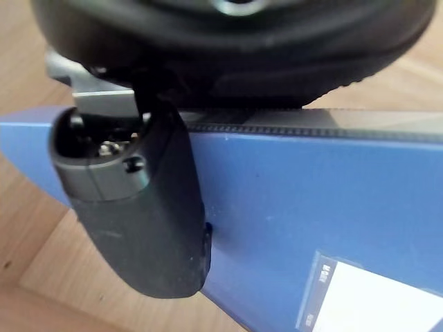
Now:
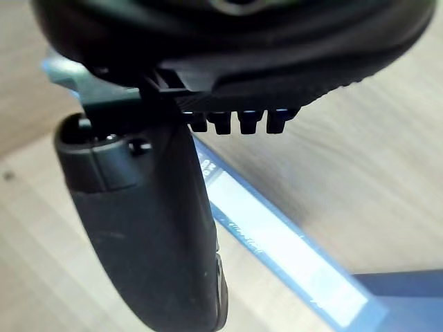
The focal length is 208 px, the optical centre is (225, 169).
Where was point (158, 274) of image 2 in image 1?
on the gripper
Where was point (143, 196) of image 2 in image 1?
on the gripper
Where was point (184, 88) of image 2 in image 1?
on the gripper
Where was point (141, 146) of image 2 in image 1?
on the gripper
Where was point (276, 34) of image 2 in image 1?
on the gripper
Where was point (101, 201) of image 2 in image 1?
on the gripper
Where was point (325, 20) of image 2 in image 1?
on the gripper
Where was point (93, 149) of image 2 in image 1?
on the gripper
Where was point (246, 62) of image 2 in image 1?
on the gripper
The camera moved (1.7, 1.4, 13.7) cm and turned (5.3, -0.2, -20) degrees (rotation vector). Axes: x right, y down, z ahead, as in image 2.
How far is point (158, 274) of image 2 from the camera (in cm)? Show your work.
Same point in image 1: it moves with the camera, so can't triangulate
Estimated depth ≈ 5.8 cm
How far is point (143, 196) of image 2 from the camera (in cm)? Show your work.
Same point in image 1: it moves with the camera, so can't triangulate
Estimated depth ≈ 4.9 cm
